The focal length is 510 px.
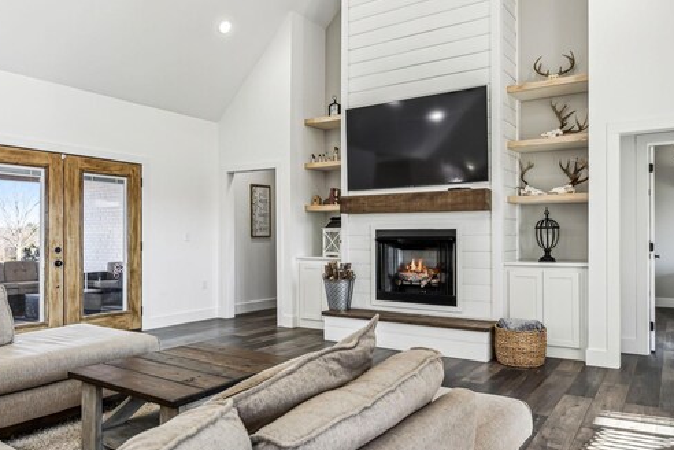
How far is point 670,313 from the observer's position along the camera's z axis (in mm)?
6857

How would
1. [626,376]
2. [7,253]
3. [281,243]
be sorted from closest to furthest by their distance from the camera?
[626,376] < [7,253] < [281,243]

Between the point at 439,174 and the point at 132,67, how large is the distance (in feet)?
12.0

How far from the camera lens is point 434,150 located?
17.0 ft

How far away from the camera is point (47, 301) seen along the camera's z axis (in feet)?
17.8

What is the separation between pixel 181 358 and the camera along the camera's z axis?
9.91ft

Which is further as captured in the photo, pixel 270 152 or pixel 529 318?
pixel 270 152

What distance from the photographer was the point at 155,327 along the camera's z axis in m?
6.43

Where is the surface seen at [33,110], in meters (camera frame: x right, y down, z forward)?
(-3.12, -1.18, 5.35)

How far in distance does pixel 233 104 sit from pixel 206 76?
64cm

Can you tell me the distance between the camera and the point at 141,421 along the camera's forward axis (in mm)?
3030

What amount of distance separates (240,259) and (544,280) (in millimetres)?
4451

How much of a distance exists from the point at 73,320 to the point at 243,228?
9.00 ft

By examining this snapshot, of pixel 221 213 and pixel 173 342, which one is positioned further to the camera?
pixel 221 213

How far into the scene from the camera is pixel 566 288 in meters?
4.62

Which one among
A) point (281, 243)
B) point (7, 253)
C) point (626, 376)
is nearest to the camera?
point (626, 376)

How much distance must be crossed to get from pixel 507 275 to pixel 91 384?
12.1 ft

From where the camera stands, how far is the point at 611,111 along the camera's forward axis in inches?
174

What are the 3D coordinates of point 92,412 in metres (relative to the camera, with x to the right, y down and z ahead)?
(-1.25, 0.96, 2.65)

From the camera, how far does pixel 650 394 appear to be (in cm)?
365

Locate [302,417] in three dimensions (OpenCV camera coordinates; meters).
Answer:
(-0.07, 0.40, 1.05)

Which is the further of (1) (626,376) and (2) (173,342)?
(2) (173,342)

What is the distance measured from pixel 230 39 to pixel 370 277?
340 centimetres
